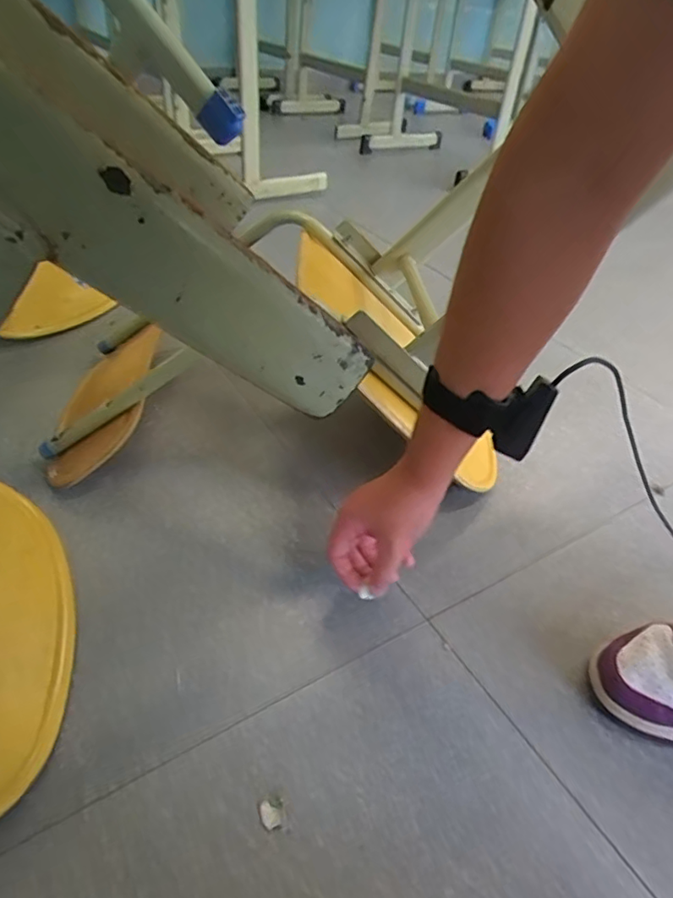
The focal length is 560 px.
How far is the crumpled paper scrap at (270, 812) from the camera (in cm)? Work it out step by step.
Edge pixels: (270, 796), (270, 832)
Real size ≈ 2.7 cm
Apparent size = 832 - 796 = 36 px
Depth = focal length * real size / apparent size = 560 * 2.7 / 36 = 42.0 cm
